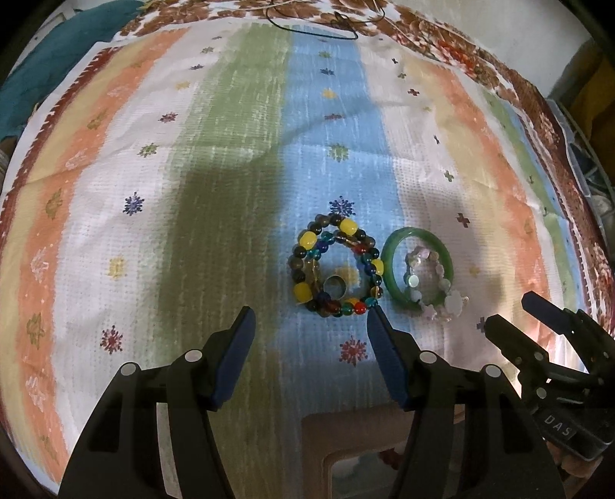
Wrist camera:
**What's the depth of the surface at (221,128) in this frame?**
It's 20.2cm away.

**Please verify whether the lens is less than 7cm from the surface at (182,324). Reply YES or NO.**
NO

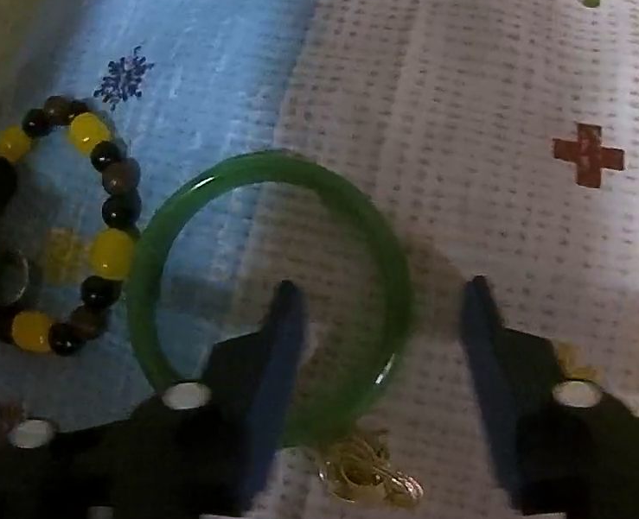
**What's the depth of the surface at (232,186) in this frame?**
It's 14.0cm away.

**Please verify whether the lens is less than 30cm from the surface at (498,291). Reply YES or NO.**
YES

